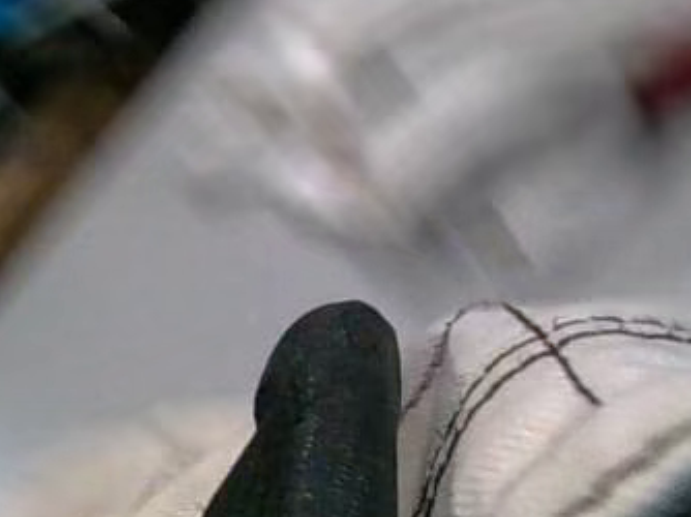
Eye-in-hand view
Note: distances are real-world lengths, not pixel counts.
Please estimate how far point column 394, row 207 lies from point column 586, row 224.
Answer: 7.2 centimetres
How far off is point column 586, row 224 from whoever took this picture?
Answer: 30.6 centimetres
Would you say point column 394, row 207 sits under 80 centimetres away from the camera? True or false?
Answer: true
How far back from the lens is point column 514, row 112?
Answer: 30.2 centimetres
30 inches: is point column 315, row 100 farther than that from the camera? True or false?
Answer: false
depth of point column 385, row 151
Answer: 31.2 centimetres
